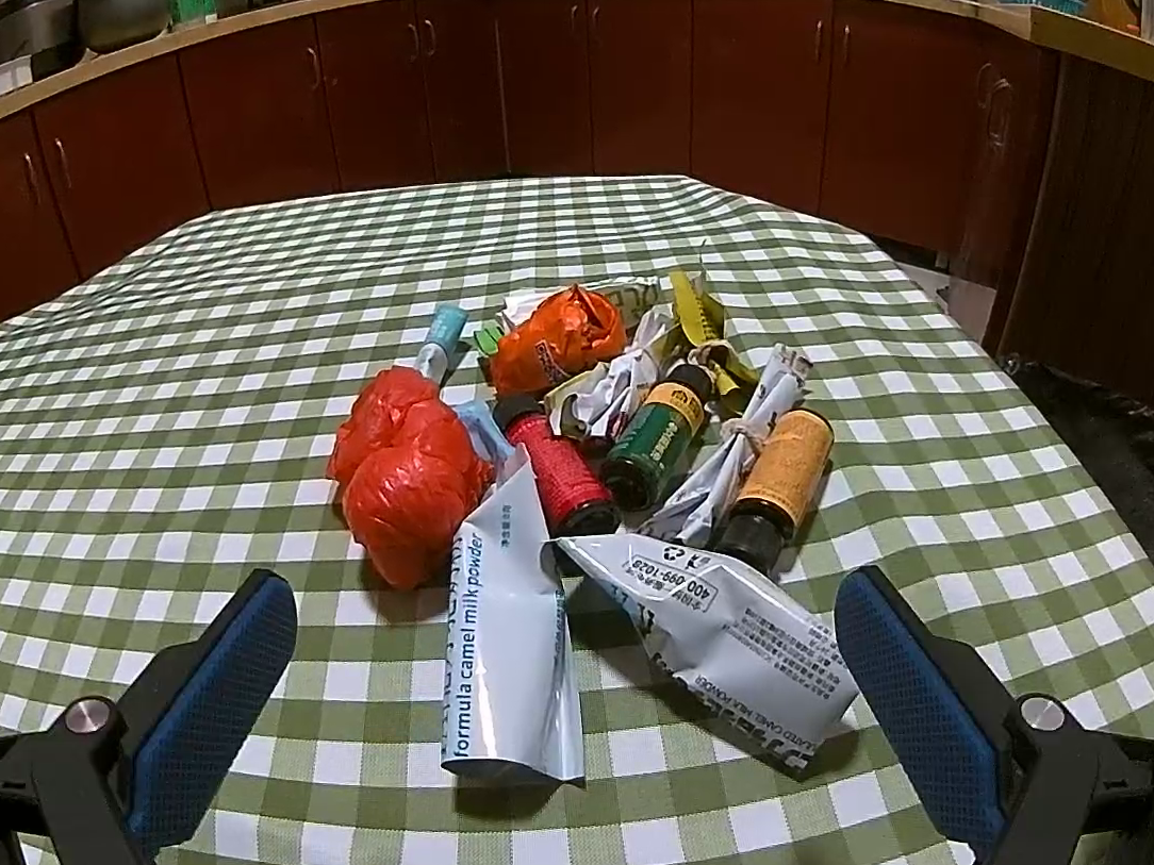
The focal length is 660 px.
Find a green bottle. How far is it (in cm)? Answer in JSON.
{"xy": [649, 436], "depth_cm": 22.8}
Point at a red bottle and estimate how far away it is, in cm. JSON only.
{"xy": [555, 465], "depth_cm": 22.2}
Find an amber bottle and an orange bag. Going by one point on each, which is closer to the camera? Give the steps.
Amber bottle: pixel (777, 476), depth ≈ 21.0 cm
Orange bag: pixel (555, 337), depth ≈ 26.3 cm
Comparison: 21.0 < 26.3
Closer: amber bottle
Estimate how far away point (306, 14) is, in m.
1.268
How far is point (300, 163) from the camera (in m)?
1.407
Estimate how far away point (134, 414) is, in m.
0.299
